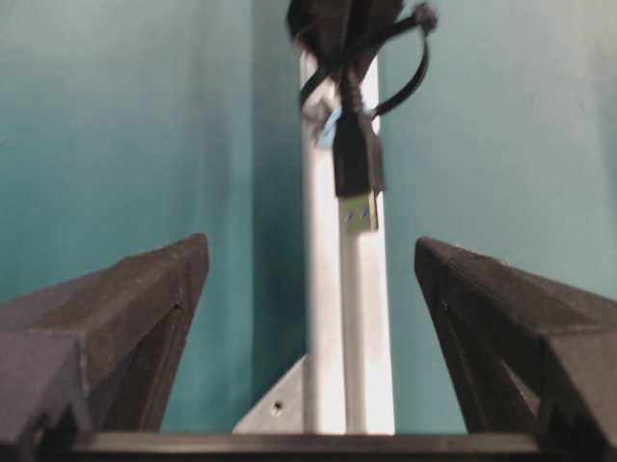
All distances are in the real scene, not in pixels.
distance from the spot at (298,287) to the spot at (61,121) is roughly 12.6 cm
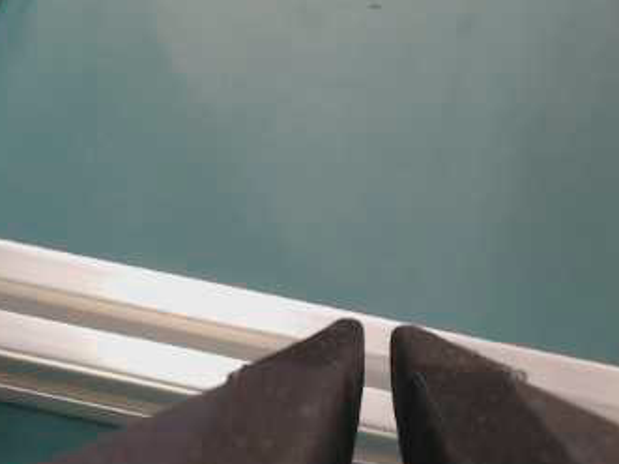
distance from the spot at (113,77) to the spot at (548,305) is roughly 14.1 cm
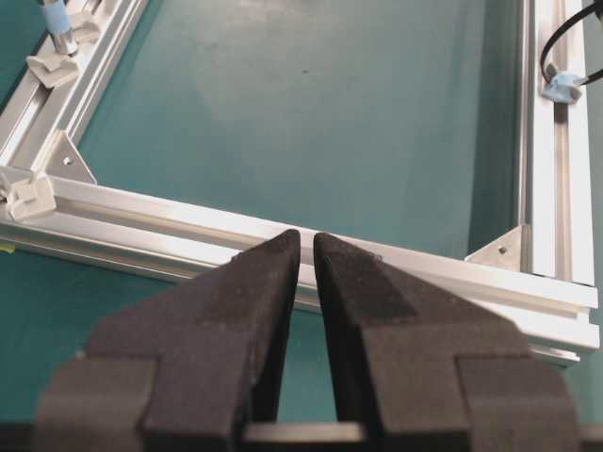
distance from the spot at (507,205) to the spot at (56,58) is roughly 25.3 cm
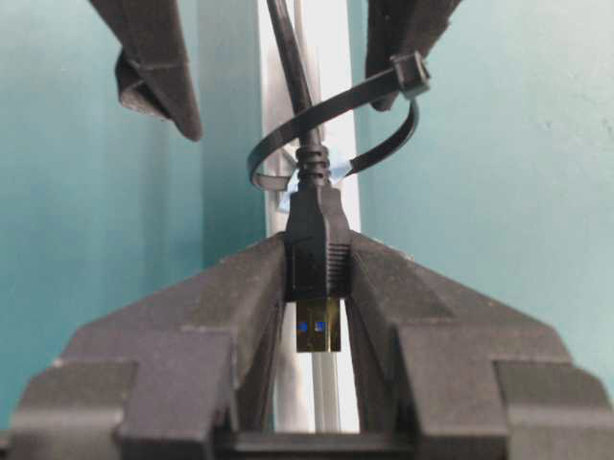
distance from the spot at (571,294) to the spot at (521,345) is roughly 16.3 cm
